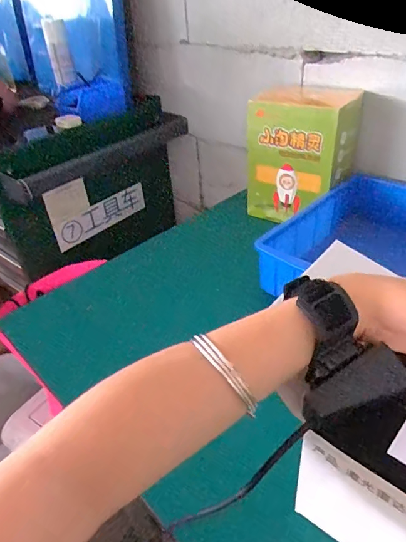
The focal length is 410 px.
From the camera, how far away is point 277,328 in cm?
27.3

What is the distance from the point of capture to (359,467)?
0.264 m

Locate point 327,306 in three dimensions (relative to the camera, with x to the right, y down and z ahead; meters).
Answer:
(0.084, 0.024, 0.277)

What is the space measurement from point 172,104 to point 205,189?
229mm

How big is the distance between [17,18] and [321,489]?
4.323 feet

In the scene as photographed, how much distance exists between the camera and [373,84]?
64.6cm

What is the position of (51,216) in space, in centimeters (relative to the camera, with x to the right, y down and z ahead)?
(-32.2, -11.6, 86.4)

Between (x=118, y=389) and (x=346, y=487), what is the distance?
17.6 centimetres

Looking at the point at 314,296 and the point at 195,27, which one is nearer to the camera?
the point at 314,296

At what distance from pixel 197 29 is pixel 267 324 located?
79.9 cm

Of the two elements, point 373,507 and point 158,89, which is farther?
point 158,89

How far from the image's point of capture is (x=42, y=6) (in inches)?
46.77

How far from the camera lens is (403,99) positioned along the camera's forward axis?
63.1 cm

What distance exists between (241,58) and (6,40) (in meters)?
0.795

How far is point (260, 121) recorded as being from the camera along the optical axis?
662 mm

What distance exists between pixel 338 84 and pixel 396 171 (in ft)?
0.580

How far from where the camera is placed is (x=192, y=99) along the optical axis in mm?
968

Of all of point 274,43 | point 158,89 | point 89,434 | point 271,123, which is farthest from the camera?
point 158,89

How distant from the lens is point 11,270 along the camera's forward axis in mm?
1532

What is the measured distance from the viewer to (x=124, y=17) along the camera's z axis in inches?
35.40

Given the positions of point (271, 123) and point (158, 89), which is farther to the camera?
point (158, 89)

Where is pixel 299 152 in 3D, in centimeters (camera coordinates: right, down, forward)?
(15.4, -19.0, 65.6)

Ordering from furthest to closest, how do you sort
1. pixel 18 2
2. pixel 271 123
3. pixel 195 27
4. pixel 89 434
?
pixel 18 2 → pixel 195 27 → pixel 271 123 → pixel 89 434
